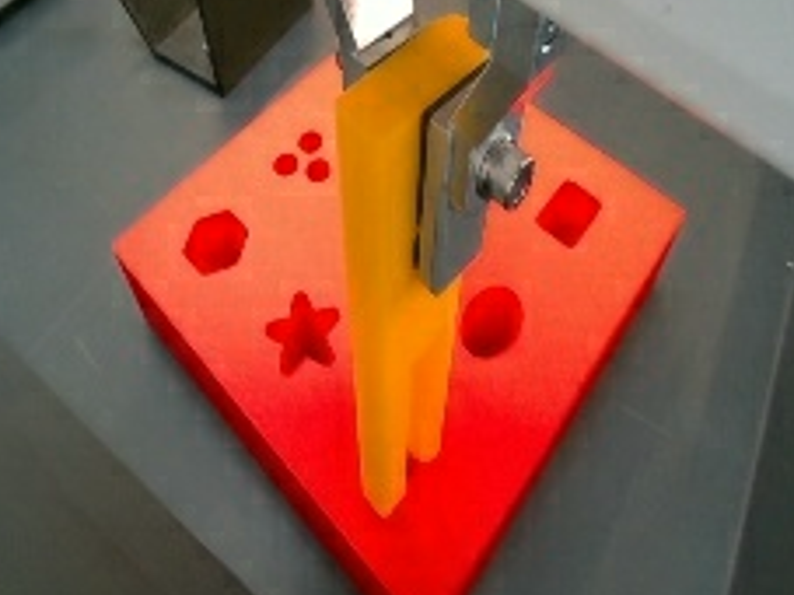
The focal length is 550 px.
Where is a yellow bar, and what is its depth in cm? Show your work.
Location: (403, 334)
Endpoints: (366, 490), (415, 41)
Size in the image = √((415 − 366)² + (490 − 41)²) = 452 px
Actual size ≈ 13.2 cm
Depth = focal length × actual size / size in the image = 550 × 13.2 / 452 = 16.1 cm
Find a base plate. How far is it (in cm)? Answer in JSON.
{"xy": [239, 267], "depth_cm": 29.3}
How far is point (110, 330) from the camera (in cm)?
33.9
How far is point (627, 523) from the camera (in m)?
0.279
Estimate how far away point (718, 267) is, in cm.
35.0
